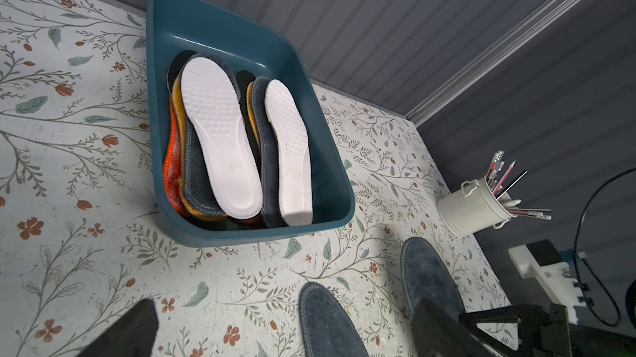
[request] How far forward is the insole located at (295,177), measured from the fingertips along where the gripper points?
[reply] about 233 mm
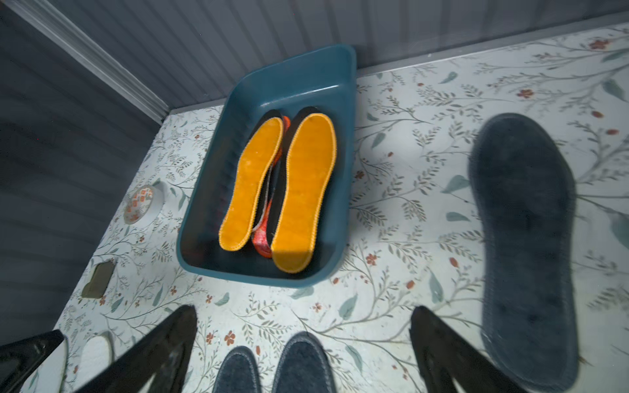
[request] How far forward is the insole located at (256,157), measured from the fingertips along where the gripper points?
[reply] about 295 mm
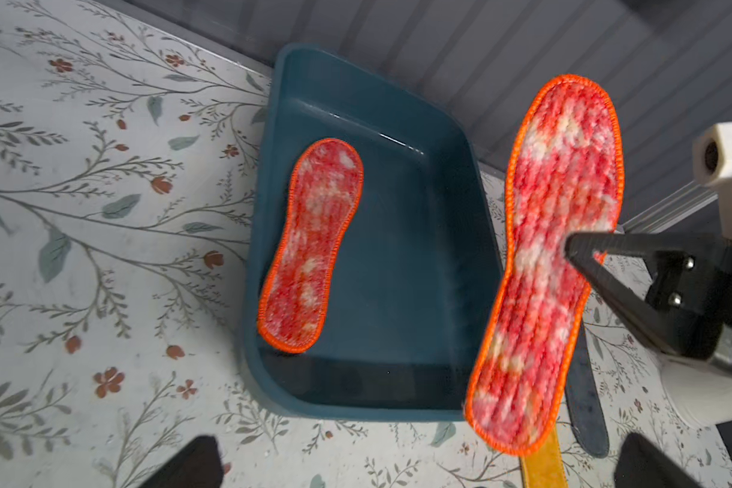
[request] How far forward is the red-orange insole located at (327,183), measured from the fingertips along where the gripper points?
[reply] about 329 mm
